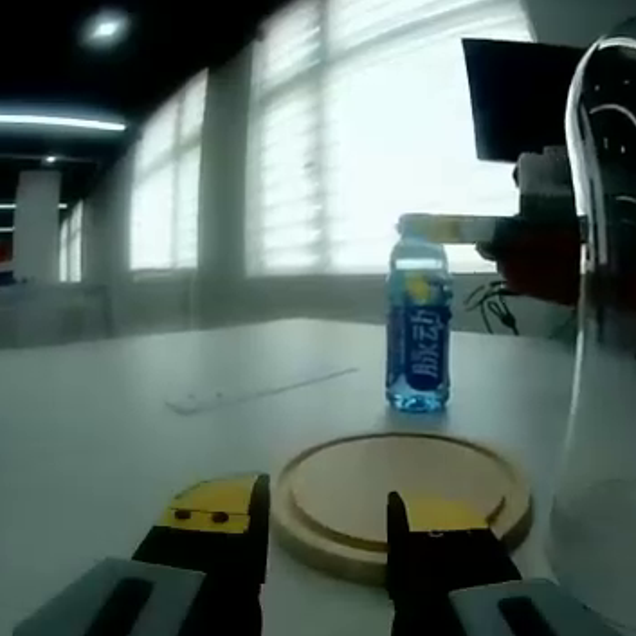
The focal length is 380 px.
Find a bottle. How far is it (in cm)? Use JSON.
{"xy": [420, 287], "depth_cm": 38.4}
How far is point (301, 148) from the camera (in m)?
2.014
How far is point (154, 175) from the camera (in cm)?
338.3
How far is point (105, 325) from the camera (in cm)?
93.1
